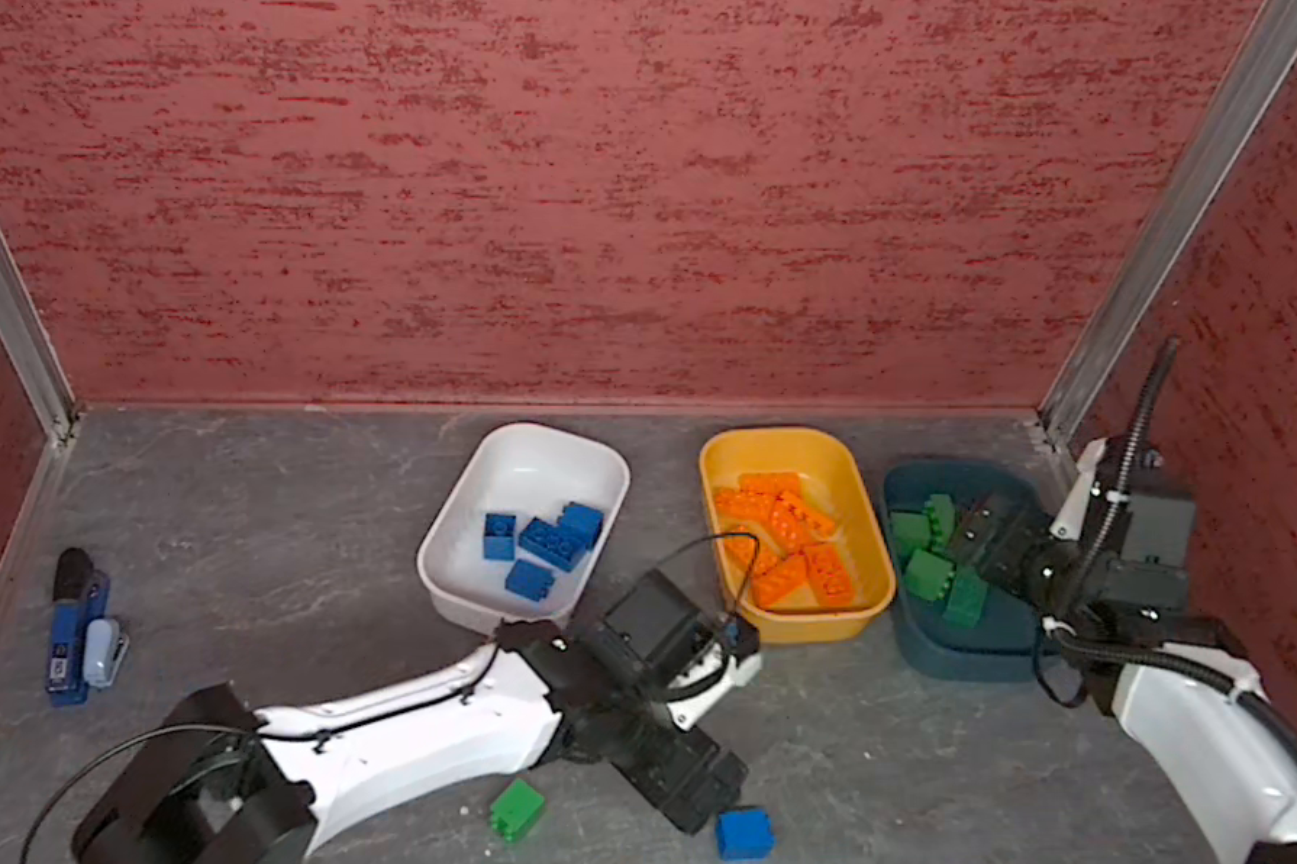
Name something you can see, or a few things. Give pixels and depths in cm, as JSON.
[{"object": "green lego large", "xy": [516, 806], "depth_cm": 90.4}]
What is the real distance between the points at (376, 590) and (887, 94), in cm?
68.1
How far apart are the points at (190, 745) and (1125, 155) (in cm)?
102.2
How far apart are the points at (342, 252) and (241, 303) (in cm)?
14.3
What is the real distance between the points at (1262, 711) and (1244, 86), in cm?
67.8
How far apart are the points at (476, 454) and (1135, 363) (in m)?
0.732
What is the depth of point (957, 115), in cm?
98.1
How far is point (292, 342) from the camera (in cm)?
119.7
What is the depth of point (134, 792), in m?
0.505
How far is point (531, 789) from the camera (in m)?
0.909
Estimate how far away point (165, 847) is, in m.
0.498
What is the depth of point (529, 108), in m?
0.965
